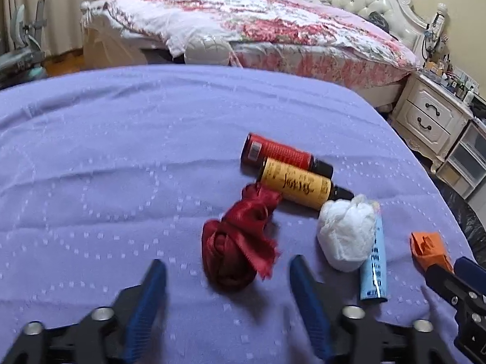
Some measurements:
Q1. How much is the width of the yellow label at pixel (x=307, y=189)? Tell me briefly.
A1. Approximately 0.022 m.

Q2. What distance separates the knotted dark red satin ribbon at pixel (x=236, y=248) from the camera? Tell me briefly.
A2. Roughly 0.121 m.

